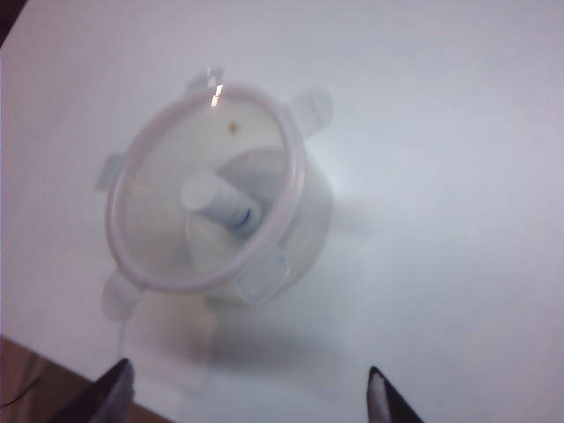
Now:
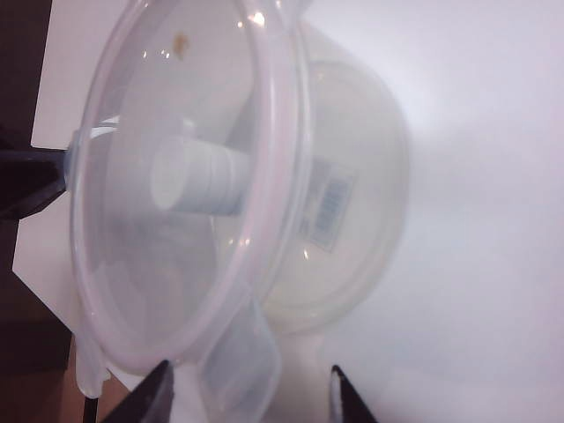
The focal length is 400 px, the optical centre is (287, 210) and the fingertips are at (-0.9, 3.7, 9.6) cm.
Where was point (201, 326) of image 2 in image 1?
[243, 258]
